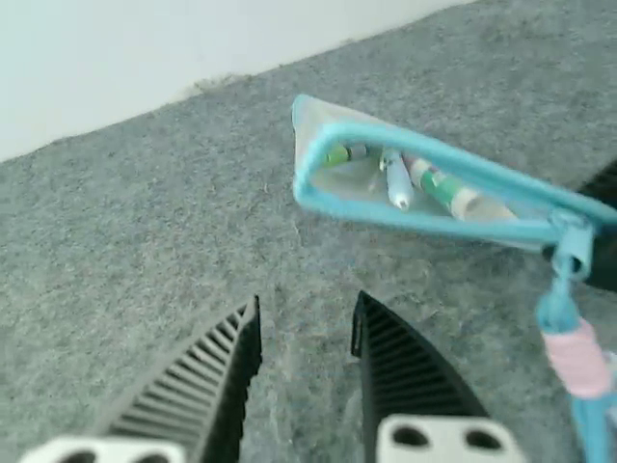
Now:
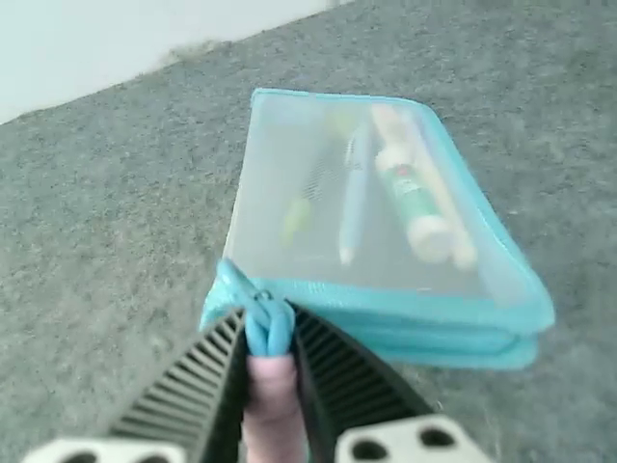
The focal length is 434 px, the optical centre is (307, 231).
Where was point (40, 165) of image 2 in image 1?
[73, 189]
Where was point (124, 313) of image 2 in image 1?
[152, 332]
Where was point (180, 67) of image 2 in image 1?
[203, 98]
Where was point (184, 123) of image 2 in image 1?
[207, 152]
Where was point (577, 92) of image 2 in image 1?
[578, 130]
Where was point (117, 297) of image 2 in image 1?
[145, 317]
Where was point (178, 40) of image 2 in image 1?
[203, 73]
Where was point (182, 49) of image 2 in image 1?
[205, 82]
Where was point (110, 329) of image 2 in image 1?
[139, 346]
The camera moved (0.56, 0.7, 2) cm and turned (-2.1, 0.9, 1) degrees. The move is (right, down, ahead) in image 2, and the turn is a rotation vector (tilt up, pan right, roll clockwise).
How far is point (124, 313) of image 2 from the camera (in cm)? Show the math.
Match in image 1: (152, 332)
Lens distortion: small
Corrected for the turn = (152, 332) rotated by (2.1, -0.9, -1) degrees = (147, 319)
Disparity in x = 147 - 124 = 23 px
Pixels from centre = 147 - 307 = -160 px
Depth = (focal length · move right - pixels from centre · move ahead) / disparity = (434 · 0.56 - (-160) · 2) / 23 = (243.04 - (-320)) / 23 = 563.04 / 23 = 24.5 cm
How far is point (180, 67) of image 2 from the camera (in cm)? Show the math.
Match in image 1: (203, 98)
Lens distortion: small
Corrected for the turn = (203, 98) rotated by (2.1, -0.9, -1) degrees = (192, 82)
Disparity in y = 82 - 67 = 15 px
Pixels from centre = 82 - 231 = -149 px
Depth = (focal length · move down - pixels from centre · move ahead) / disparity = (434 · 0.7 - (-149) · 2) / 15 = (303.8 - (-298)) / 15 = 601.8 / 15 = 40.1 cm
